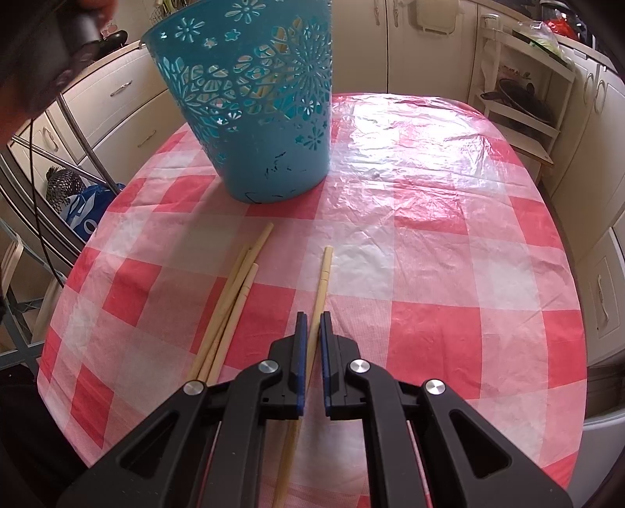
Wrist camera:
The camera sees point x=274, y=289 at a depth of 14.6cm.
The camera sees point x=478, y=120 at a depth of 23.2cm.
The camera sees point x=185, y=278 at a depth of 15.7cm.
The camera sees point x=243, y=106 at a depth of 11.2cm.
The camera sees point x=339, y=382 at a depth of 7.4cm.
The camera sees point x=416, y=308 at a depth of 12.7cm.
